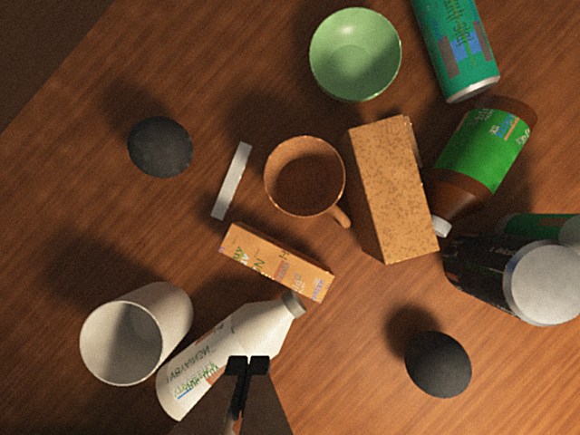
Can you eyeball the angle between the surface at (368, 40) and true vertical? ~56°
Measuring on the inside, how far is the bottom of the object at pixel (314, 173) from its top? ~6.8 centimetres
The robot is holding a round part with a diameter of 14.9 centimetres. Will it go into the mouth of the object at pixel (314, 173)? Nope
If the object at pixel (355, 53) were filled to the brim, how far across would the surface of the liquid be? ~9.7 centimetres
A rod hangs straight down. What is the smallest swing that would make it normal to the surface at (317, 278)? ~0°
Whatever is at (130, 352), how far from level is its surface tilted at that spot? ~89°
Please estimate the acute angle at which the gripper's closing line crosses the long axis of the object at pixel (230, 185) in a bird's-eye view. ~67°
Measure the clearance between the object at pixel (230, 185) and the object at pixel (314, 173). ~4.0 centimetres
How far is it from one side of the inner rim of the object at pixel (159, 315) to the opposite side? ~7.9 centimetres
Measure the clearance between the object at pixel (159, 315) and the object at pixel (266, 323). ~0.8 centimetres
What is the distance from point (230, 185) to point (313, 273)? ~14.3 centimetres
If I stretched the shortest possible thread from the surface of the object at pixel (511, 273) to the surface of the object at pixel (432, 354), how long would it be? ~5.0 centimetres
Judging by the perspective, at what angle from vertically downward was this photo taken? ~2°
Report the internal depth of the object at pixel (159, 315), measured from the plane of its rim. ~8.0 centimetres
